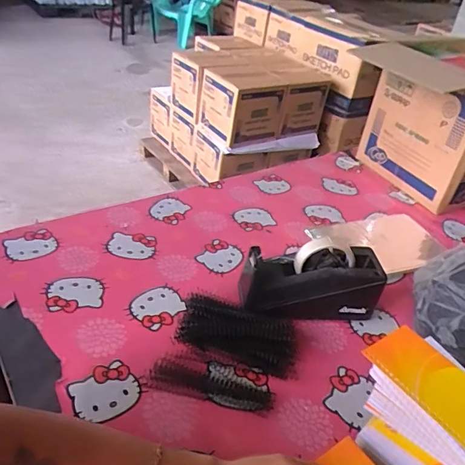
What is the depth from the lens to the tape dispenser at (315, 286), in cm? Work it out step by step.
Edges: (238, 282), (386, 283)
Actual size across the line of sight ≈ 22.3 cm
Size in the image = √((386 - 238)² + (283 - 282)²) = 148 px
Focal length ≈ 440 px
Depth = focal length × actual size / size in the image = 440 × 22.3 / 148 = 66.3 cm
